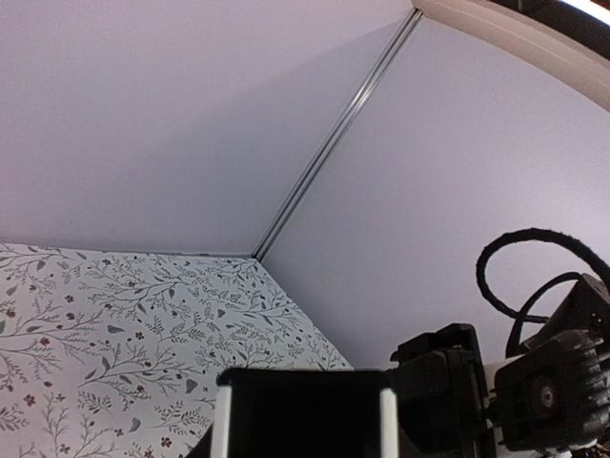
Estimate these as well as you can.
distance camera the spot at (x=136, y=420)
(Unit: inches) 14.1in.
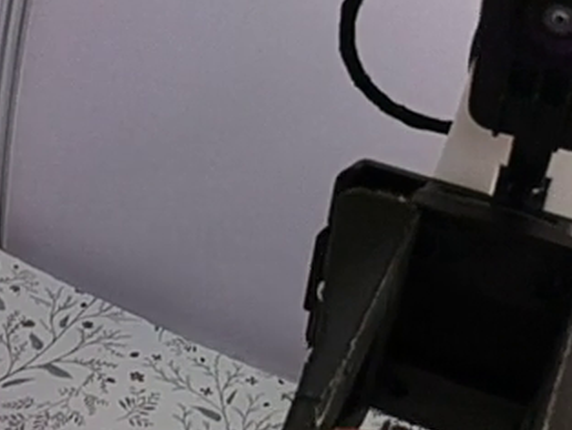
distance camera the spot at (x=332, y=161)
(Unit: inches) 27.9in.
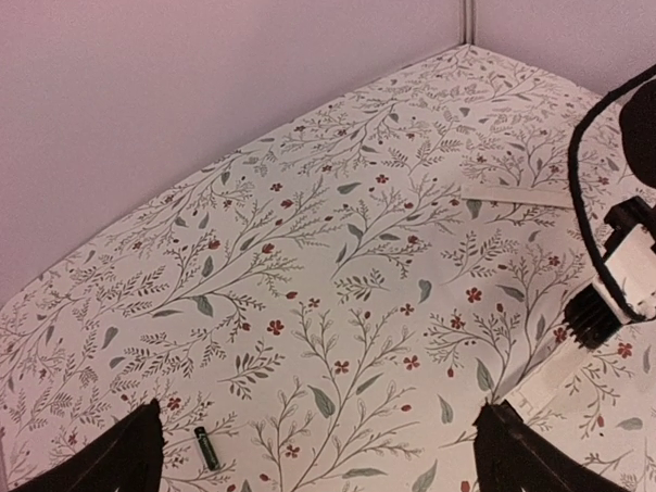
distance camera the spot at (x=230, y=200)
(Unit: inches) 19.5in.
